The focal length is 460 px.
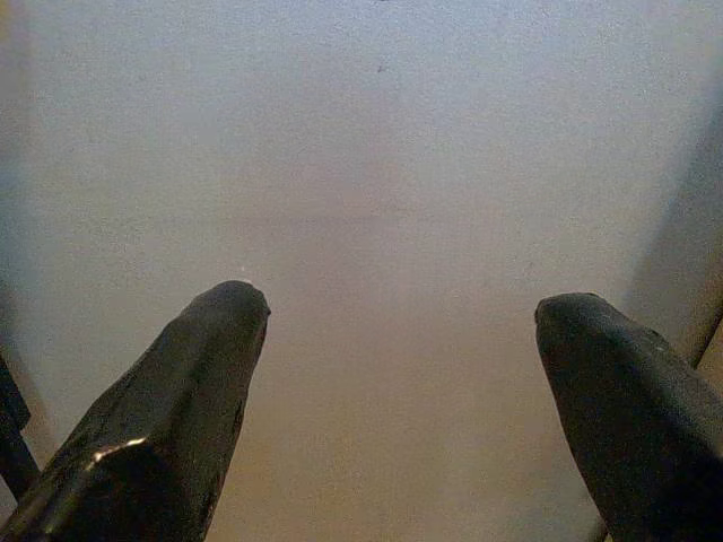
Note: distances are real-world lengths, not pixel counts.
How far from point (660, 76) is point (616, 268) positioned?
0.18 meters

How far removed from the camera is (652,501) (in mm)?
65

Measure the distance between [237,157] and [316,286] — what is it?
0.14 metres

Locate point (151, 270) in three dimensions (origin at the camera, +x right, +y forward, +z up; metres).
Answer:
(-0.195, 0.415, 0.001)

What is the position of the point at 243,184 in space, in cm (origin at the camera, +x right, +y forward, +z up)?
(-10.2, 38.1, 7.2)

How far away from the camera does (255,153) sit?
0.37 metres

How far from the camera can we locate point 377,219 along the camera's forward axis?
0.41m

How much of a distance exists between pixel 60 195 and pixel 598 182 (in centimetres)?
45.9

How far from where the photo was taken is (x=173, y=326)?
0.08 meters

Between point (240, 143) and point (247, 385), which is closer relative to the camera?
point (247, 385)

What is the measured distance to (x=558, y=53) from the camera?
0.35 m

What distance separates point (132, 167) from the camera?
1.199 feet

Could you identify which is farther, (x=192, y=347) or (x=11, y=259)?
(x=11, y=259)

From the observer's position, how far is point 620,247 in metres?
0.45

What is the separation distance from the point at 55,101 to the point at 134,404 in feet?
1.20

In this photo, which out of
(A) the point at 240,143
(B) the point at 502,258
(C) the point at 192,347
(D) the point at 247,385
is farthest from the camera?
(B) the point at 502,258

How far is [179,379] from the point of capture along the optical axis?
6.5 centimetres

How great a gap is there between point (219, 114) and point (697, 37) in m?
0.37

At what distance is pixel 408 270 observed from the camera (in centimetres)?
43.9

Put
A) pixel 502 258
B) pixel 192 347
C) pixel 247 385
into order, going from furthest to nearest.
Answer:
1. pixel 502 258
2. pixel 247 385
3. pixel 192 347

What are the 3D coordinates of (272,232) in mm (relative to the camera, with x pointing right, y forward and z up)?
(-82, 406, 35)

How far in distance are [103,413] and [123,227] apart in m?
0.38
